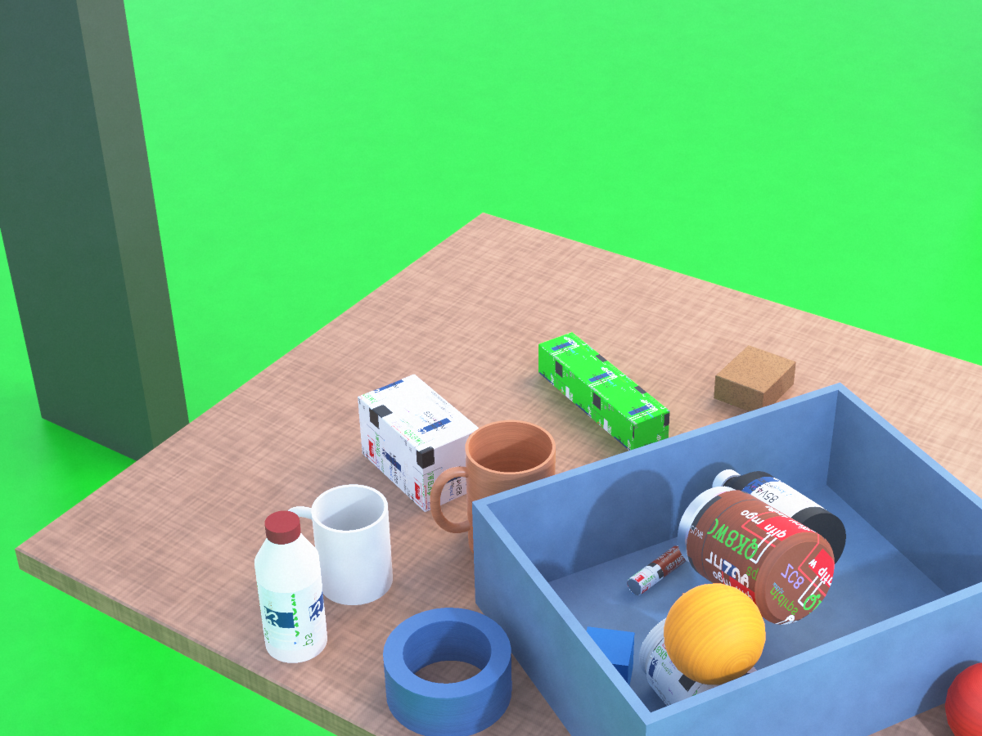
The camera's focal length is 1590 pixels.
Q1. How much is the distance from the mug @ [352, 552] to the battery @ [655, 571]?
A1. Going straight from the mug @ [352, 552] to the battery @ [655, 571] covers 0.28 m.

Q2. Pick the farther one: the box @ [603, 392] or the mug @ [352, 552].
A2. For the box @ [603, 392] versus the mug @ [352, 552], the deeper object is the box.

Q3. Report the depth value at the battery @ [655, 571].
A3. The camera sees the battery @ [655, 571] at a depth of 1.48 m.

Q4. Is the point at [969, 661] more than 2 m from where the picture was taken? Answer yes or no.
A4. no

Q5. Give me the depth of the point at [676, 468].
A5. The z-distance from the camera to the point at [676, 468] is 1.50 m.

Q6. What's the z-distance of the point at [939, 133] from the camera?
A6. Seen from the camera, the point at [939, 133] lies at a depth of 4.09 m.

